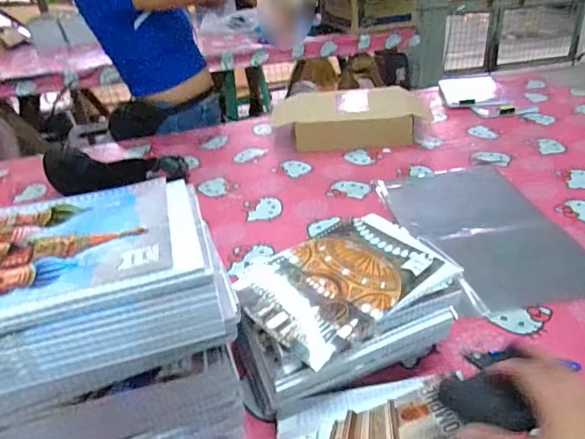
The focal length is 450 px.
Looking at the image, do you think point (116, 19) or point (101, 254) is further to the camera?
point (116, 19)

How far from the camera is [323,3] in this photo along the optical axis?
6.623ft

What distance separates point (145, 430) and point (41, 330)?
0.158 metres

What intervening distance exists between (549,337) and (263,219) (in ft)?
1.608

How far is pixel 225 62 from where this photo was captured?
80.24 inches

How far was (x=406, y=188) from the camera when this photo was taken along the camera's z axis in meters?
0.865

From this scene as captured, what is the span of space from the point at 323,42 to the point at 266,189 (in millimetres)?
1392

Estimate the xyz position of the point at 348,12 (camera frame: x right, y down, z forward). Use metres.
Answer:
(0.255, -0.933, 2.037)

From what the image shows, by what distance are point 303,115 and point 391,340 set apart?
79.0cm

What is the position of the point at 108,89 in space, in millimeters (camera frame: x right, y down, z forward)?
(-802, -571, 2054)

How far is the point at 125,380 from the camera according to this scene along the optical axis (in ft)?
1.343

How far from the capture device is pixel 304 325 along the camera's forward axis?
0.440 metres

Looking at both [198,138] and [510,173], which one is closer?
[510,173]

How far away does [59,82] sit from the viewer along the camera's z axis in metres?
2.054

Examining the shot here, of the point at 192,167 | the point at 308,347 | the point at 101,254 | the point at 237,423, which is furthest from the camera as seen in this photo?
the point at 192,167

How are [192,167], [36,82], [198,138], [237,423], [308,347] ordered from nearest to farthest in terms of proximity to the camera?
[308,347] < [237,423] < [192,167] < [198,138] < [36,82]

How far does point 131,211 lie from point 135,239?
0.046 m

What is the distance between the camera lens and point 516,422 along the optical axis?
32.9cm

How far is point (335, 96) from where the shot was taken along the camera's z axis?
1.111 meters

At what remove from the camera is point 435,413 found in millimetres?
441

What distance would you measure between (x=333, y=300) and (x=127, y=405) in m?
0.213

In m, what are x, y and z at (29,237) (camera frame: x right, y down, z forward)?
(-0.225, 0.015, 0.407)

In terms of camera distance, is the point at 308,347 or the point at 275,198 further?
the point at 275,198
